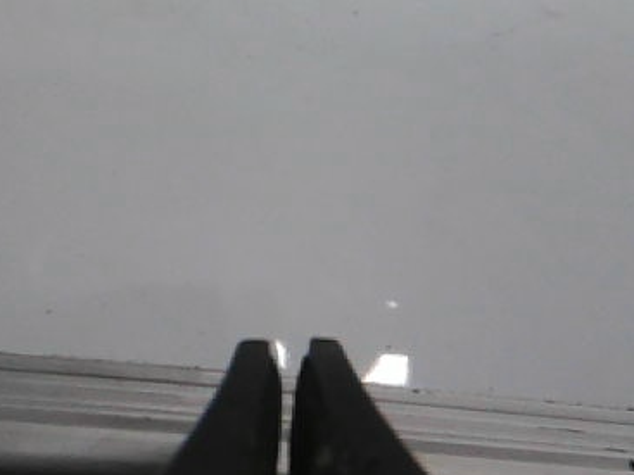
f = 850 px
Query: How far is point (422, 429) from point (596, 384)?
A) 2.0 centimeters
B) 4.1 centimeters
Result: B
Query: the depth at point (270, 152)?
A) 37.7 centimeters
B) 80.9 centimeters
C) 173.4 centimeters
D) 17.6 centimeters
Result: D
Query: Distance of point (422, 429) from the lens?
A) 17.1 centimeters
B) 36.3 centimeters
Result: A
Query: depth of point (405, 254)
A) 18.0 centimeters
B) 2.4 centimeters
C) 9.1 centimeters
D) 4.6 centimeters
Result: A
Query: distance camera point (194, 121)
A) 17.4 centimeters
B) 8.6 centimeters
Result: A
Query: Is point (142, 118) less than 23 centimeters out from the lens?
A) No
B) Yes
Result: B
